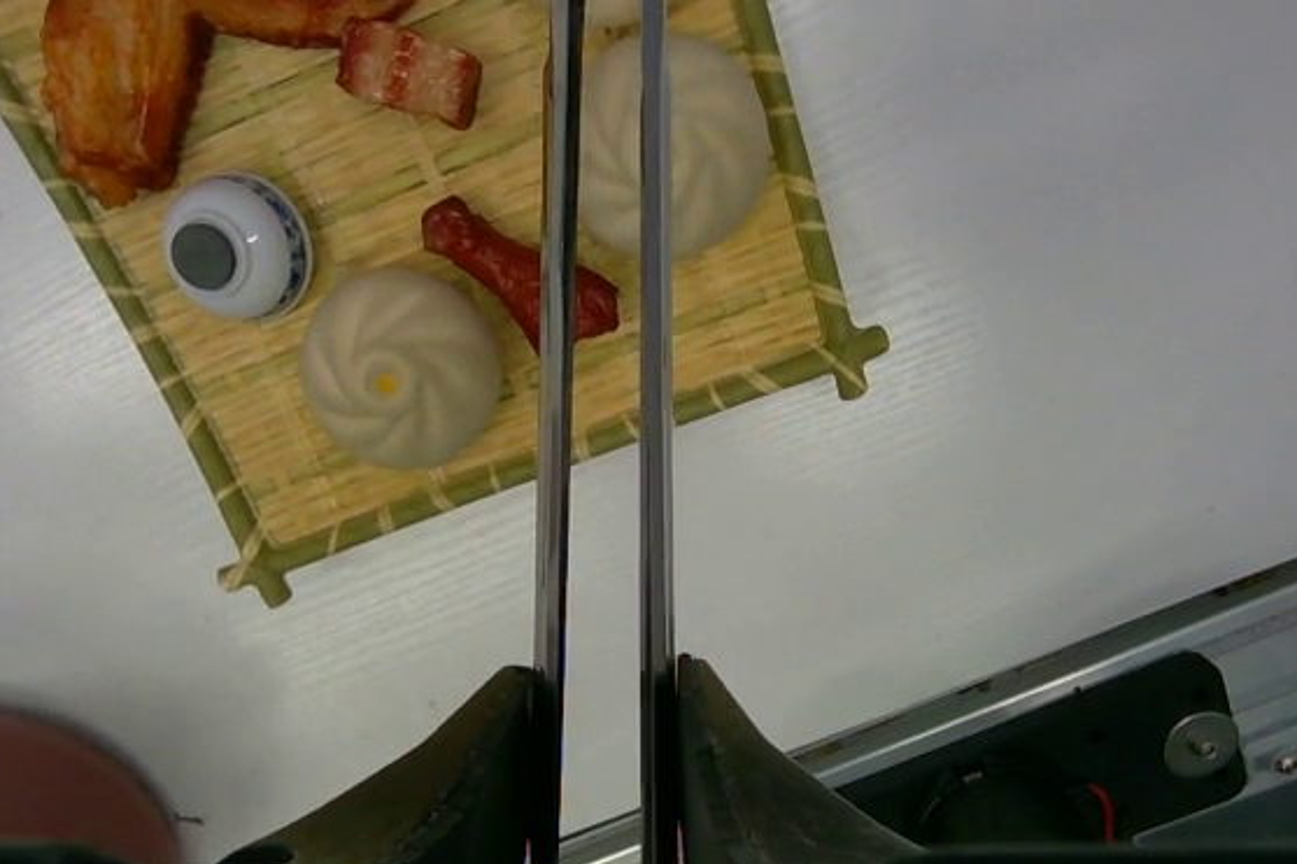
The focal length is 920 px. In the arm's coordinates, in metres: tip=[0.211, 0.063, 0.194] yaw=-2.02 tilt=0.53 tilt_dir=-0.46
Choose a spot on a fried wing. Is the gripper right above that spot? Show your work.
Fried wing: at (124, 59)
Where the gripper would land: (618, 450)
Gap right in the picture ≈ -0.125 m
Gap up in the picture ≈ 0.114 m
Picture right, in the arm's axes = (cos(yaw), sin(yaw)) = (cos(-2.02), sin(-2.02)) = (-0.434, -0.901)
Picture up, in the arm's axes = (-sin(yaw), cos(yaw)) = (0.901, -0.434)
Move = gap right × picture right + gap up × picture up = -0.125 × (-0.434, -0.901) + 0.114 × (0.901, -0.434) = (0.157, 0.063) m
New position = tip + move = (0.211, 0.063) + (0.157, 0.063) = (0.368, 0.126) m
Length of the move = √(0.157² + 0.063²) = 0.169 m
Lined up (within 0.02 m)? 0.169 ≥ 0.02, so no
